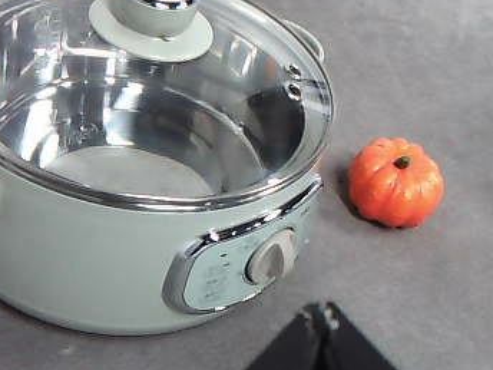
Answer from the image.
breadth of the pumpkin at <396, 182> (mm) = 83
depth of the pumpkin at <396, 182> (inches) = 22
